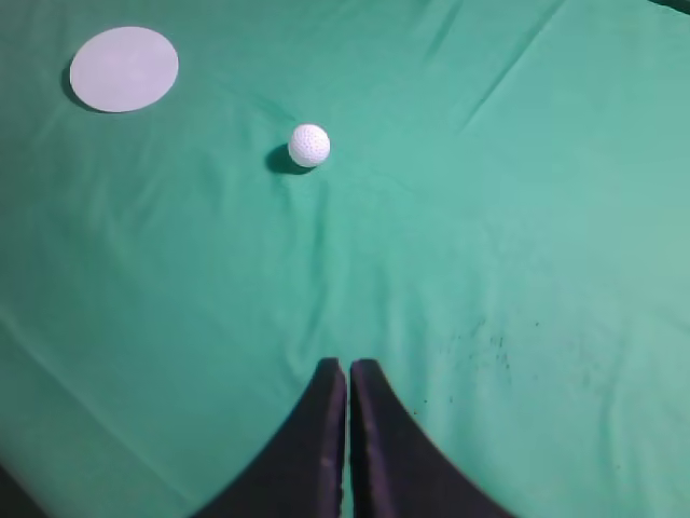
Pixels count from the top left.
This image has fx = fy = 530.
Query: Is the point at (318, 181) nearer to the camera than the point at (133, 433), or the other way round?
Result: Should be the point at (133, 433).
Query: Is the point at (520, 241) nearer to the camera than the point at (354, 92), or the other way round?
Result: Should be the point at (520, 241).
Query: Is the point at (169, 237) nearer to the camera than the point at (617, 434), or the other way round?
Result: Should be the point at (617, 434).
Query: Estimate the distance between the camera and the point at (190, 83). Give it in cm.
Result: It's roughly 60.1 centimeters from the lens.
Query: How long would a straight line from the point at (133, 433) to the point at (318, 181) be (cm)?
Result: Approximately 26.7 centimeters.
